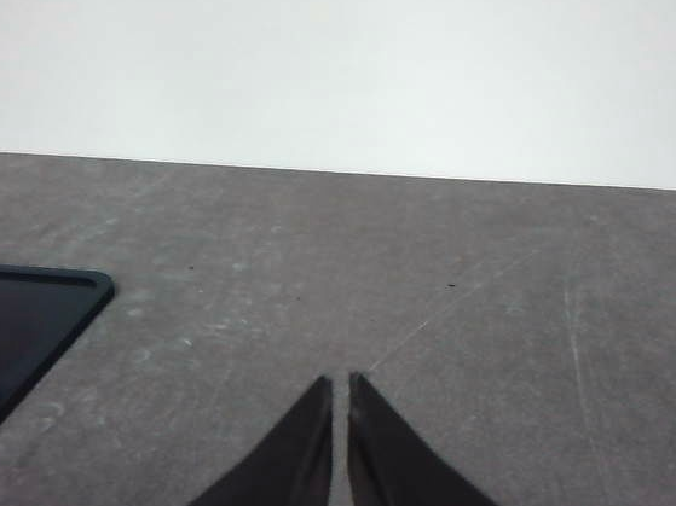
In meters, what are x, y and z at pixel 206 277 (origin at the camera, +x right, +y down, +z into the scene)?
(-0.112, 0.021, 0.464)

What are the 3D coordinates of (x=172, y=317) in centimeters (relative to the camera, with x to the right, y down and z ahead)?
(-12.3, 4.8, 40.6)

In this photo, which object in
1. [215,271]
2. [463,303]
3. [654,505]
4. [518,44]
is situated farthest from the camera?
[518,44]

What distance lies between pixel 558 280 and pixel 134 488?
372mm

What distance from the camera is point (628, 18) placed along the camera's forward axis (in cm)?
63.4

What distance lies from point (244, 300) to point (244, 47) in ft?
1.259

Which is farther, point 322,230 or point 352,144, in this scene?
point 352,144

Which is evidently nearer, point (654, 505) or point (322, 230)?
point (654, 505)

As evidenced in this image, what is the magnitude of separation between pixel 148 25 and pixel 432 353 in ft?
1.792

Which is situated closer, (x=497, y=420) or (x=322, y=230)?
(x=497, y=420)

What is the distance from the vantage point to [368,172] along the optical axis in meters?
0.734

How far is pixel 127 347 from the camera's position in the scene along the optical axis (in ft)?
1.218

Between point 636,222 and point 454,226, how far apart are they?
20.9 centimetres

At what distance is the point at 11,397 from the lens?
31.6cm

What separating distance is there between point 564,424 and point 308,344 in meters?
0.169

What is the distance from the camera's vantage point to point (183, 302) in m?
0.426

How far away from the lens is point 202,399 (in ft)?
1.076

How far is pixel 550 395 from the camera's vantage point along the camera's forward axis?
343mm

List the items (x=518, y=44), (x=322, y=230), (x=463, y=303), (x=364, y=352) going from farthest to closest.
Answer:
1. (x=518, y=44)
2. (x=322, y=230)
3. (x=463, y=303)
4. (x=364, y=352)

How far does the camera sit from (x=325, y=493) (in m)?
0.104

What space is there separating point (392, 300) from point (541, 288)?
0.133 meters

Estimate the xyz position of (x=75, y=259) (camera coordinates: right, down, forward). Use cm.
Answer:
(-23.0, 0.5, 48.2)

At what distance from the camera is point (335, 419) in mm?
317
